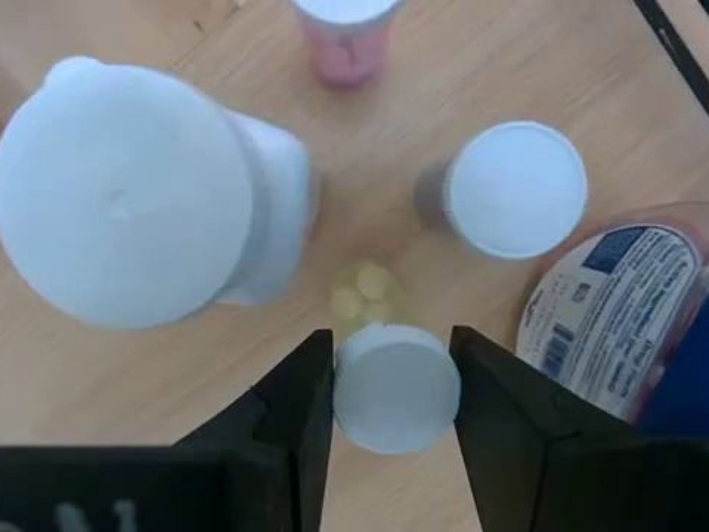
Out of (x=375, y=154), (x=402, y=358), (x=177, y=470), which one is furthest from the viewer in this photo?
(x=375, y=154)

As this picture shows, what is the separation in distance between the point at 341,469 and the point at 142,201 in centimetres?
13.0

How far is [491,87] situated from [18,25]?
183 mm

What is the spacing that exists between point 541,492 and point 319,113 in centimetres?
12.2

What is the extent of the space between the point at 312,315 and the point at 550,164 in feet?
0.305

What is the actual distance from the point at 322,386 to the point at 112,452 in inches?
1.98

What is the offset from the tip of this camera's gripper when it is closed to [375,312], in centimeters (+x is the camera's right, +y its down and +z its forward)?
(-0.1, -0.4, 5.0)

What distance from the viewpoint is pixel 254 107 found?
150 millimetres

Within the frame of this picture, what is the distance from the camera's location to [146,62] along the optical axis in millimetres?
187

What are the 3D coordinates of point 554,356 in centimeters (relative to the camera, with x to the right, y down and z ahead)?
(5.1, 2.3, 12.4)

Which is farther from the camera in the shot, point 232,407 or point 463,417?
point 463,417

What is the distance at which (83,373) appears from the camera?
0.528ft

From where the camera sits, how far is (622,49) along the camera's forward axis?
0.150m

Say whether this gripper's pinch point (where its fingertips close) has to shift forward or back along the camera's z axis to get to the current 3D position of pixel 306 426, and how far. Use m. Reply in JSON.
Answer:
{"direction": "back", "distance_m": 0.035}

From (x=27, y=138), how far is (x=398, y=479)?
15.1cm

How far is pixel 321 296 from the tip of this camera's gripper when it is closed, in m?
0.054

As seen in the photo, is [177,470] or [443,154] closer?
[177,470]

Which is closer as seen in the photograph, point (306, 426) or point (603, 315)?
point (306, 426)

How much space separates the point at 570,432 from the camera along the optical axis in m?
0.063

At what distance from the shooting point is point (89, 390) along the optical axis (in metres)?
0.162

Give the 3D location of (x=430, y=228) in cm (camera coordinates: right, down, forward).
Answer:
(2.5, -1.2, 15.7)

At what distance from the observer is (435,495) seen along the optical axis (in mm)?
170

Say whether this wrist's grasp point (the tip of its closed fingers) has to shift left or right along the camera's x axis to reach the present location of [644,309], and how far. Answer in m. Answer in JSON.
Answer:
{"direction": "right", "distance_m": 0.051}

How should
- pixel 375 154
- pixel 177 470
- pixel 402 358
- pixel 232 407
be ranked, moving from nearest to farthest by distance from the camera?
pixel 177 470 < pixel 232 407 < pixel 402 358 < pixel 375 154

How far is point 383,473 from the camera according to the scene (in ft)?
0.552

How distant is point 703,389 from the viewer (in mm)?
80

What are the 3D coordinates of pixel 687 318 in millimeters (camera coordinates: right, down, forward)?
(60, 10, 88)
